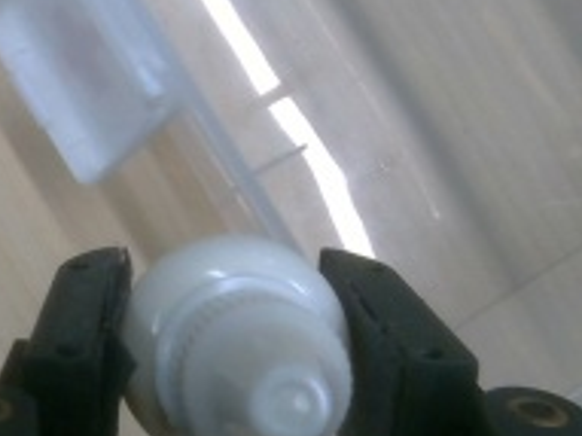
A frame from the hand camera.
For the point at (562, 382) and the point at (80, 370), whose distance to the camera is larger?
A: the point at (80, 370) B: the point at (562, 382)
B
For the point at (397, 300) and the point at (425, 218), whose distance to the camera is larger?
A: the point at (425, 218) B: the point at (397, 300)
A
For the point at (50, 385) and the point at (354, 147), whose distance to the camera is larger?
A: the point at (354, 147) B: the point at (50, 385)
A
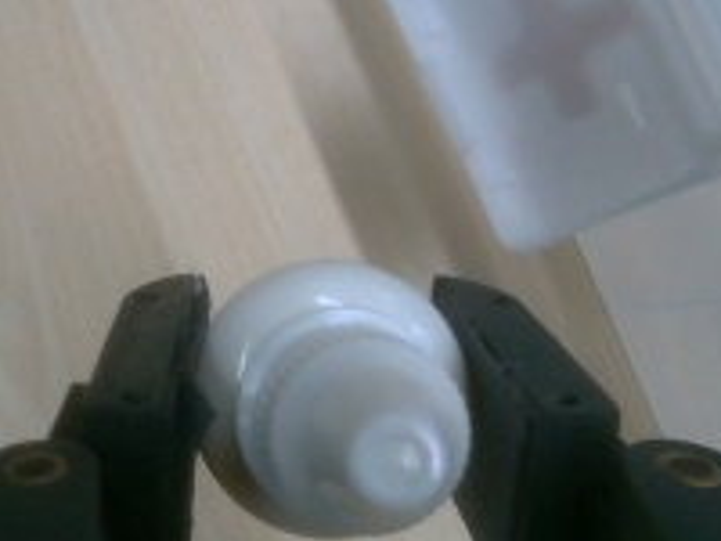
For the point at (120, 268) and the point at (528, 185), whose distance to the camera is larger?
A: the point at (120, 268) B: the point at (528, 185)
A
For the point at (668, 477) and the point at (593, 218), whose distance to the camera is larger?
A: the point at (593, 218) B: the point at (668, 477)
A
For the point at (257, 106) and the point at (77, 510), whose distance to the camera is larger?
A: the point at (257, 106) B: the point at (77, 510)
A
